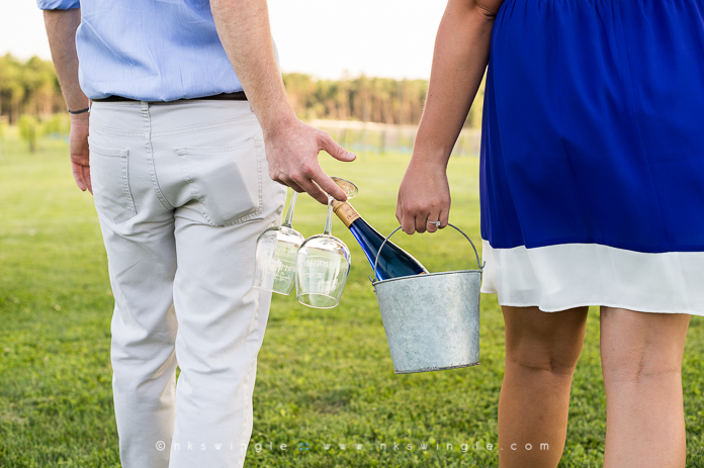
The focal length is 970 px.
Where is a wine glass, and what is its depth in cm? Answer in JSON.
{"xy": [324, 262], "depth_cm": 164.5}
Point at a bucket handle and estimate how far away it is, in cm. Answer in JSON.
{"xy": [449, 224], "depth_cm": 173.9}
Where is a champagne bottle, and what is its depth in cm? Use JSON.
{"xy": [373, 244], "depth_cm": 181.7}
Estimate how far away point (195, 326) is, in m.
1.652
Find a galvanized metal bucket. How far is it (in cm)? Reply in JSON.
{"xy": [431, 317], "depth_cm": 156.2}
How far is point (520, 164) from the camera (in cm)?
148.6
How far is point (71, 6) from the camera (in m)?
1.837
